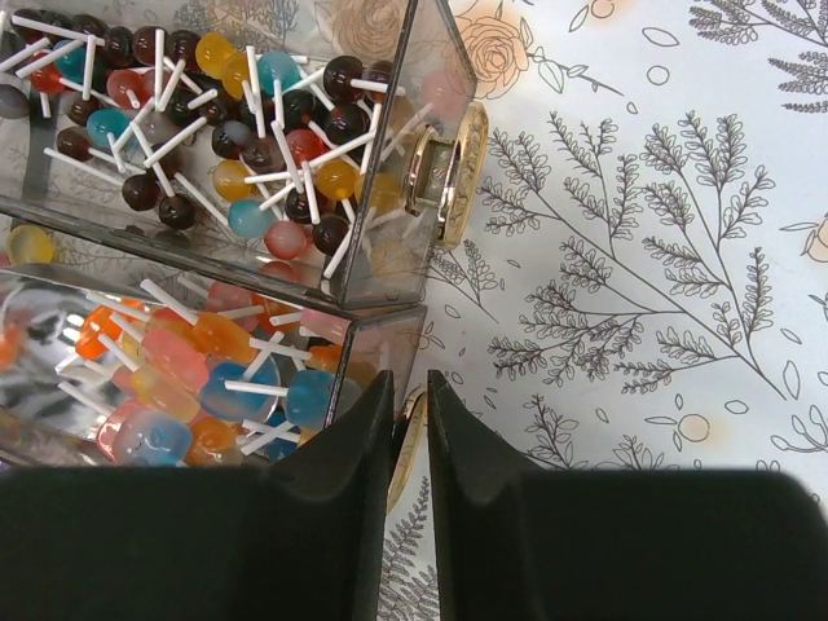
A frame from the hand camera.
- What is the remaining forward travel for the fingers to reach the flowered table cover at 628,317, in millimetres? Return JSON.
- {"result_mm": 23}
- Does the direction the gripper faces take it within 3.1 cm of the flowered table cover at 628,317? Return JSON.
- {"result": false}
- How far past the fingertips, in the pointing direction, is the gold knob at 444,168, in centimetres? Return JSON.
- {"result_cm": 3.4}
